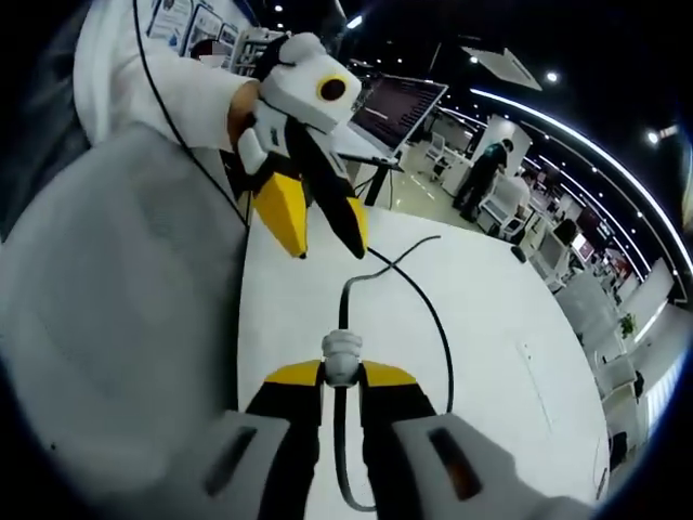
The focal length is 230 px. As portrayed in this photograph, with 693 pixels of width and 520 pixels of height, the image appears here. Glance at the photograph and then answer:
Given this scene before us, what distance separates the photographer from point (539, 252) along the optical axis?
5.717 ft

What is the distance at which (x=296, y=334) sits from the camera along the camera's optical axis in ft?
0.937

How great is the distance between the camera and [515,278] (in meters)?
0.650

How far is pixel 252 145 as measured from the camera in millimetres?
130

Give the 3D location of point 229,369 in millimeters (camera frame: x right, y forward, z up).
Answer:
(-144, 232, -133)

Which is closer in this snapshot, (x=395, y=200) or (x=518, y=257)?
(x=518, y=257)

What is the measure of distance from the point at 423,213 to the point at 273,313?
2.674 metres

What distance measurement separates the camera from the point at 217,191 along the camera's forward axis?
29.7cm

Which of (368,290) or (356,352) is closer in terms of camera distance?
(356,352)

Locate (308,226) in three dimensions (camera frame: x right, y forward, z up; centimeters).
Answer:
(-7.9, 46.5, 7.2)

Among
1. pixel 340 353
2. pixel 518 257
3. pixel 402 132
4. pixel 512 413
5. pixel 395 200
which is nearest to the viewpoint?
pixel 340 353

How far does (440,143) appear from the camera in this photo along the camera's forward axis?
3688mm

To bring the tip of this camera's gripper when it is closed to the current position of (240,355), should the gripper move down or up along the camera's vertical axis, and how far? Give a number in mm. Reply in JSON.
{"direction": "down", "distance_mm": 51}

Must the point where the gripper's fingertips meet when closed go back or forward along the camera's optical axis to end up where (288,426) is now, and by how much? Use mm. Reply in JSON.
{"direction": "back", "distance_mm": 72}

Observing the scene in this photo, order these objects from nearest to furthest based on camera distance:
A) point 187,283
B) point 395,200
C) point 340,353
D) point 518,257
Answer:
point 340,353 < point 187,283 < point 518,257 < point 395,200

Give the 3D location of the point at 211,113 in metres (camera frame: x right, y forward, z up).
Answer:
(-0.140, 0.170, 0.155)

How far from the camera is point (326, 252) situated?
0.424 metres

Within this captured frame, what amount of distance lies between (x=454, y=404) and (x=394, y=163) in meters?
0.523

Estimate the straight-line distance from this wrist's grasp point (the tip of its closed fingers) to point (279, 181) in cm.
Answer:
11.8

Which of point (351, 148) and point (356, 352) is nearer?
point (356, 352)

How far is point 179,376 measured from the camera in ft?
0.503

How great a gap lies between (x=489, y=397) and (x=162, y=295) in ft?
1.594

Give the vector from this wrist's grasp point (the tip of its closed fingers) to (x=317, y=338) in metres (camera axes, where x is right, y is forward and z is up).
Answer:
(-0.042, 0.166, -0.041)

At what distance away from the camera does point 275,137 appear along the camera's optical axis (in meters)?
0.140

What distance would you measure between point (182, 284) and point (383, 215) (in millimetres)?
522

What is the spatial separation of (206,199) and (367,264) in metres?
0.304

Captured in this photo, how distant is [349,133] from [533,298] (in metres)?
0.835
